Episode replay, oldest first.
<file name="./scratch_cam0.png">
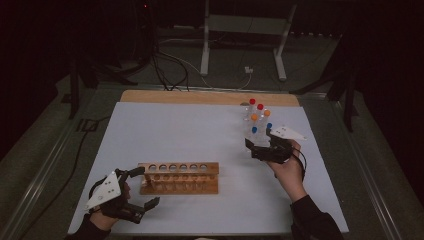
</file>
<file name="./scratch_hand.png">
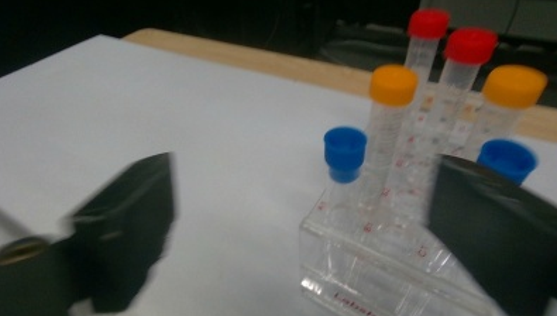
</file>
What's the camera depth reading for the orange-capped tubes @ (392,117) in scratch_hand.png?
149 mm.
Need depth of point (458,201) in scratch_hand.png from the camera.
77 mm.
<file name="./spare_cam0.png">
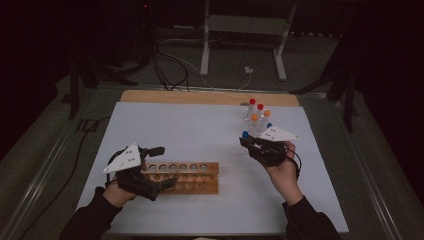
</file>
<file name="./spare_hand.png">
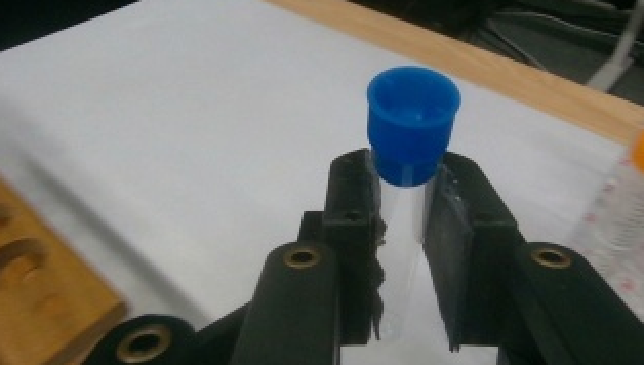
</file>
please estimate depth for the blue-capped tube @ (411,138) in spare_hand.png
63 mm.
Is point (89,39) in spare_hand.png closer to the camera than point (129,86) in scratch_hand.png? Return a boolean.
False
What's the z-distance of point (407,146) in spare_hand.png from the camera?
65 mm.
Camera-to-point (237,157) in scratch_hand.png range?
287 mm.
